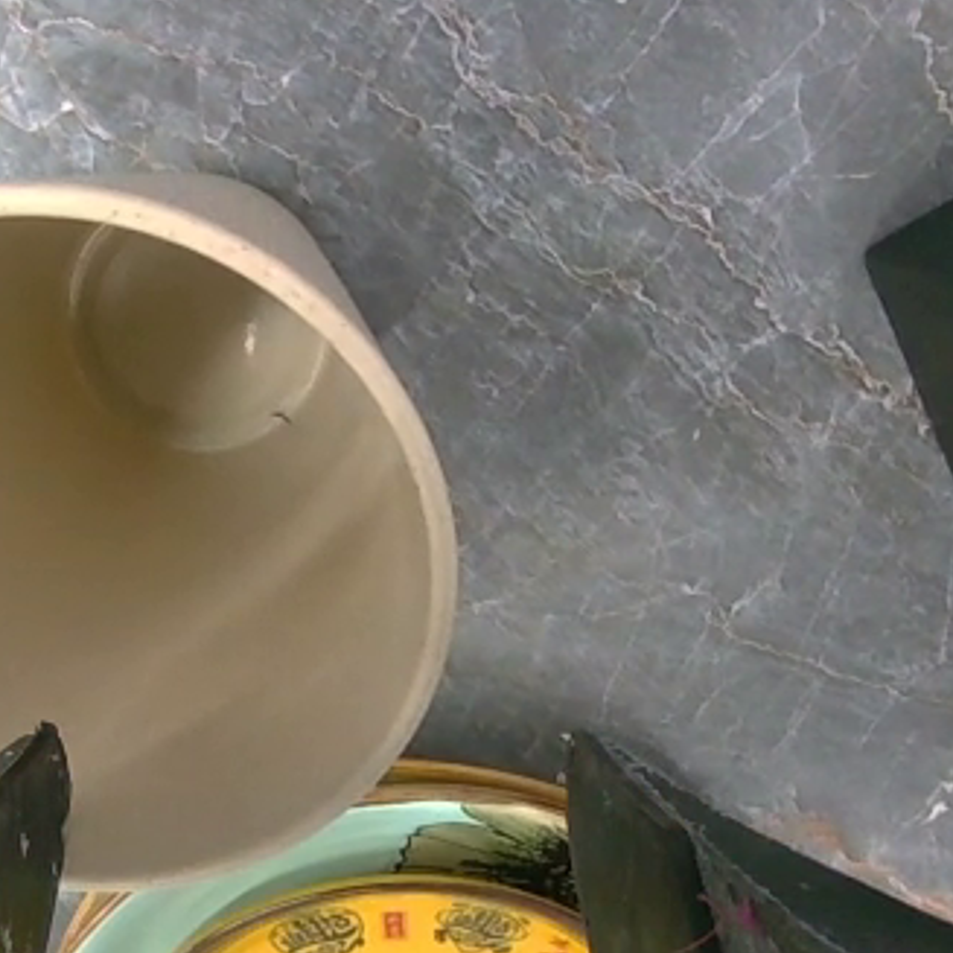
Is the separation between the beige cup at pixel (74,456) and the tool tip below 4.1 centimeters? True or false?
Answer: false
